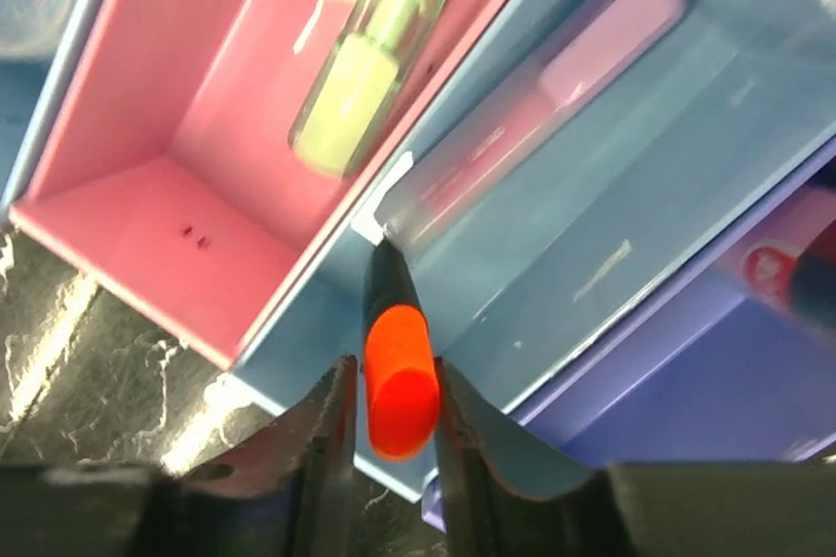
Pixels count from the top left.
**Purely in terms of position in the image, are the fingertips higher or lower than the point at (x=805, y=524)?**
Higher

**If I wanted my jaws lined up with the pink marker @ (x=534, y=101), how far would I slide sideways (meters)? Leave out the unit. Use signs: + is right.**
+0.045

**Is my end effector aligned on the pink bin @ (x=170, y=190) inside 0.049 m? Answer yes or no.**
No

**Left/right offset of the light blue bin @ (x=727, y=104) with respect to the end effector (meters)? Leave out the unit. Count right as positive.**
+0.099

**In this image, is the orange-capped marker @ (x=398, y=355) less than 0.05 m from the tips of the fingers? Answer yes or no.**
Yes

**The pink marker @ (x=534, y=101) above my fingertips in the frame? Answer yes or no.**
Yes

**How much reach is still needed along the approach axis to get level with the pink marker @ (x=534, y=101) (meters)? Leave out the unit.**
0.077

